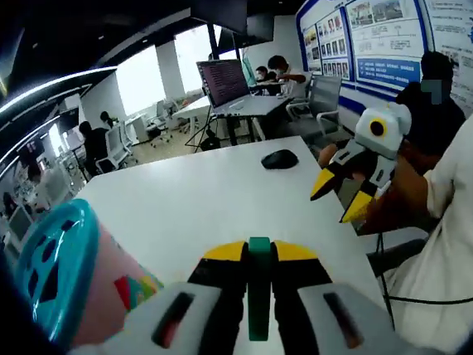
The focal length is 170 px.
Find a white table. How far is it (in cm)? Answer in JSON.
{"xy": [194, 196], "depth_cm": 42.8}
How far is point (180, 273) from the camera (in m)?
0.241
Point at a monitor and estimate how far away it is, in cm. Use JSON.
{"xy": [223, 82], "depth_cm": 75.1}
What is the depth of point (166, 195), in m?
0.452
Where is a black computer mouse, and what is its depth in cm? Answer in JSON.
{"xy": [279, 159], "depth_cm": 47.0}
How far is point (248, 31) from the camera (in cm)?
117.0
